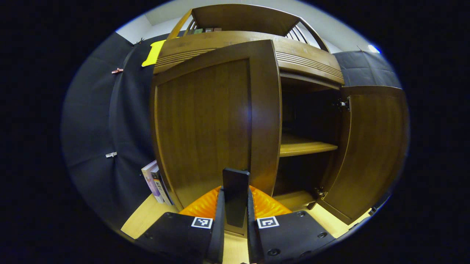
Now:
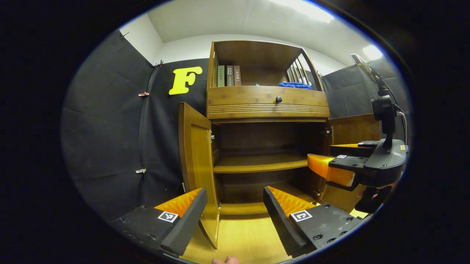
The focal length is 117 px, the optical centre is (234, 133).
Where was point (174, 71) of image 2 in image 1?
[151, 44]
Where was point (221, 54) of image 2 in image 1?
[201, 20]
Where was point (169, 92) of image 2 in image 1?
[142, 64]
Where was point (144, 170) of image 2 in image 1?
[115, 153]
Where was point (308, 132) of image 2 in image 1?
[311, 106]
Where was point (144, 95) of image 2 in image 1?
[117, 72]
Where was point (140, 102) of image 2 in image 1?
[113, 79]
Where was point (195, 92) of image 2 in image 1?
hidden
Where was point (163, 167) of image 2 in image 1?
[134, 149]
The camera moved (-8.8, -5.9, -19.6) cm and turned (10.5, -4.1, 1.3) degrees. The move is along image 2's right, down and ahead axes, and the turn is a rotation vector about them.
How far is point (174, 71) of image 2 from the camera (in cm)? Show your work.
Match in image 1: (151, 44)
Lens distortion: too large to triangulate
Depth ≈ 89.8 cm
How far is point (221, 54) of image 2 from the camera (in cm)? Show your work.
Match in image 1: (201, 20)
Lens distortion: too large to triangulate
Depth ≈ 66.3 cm
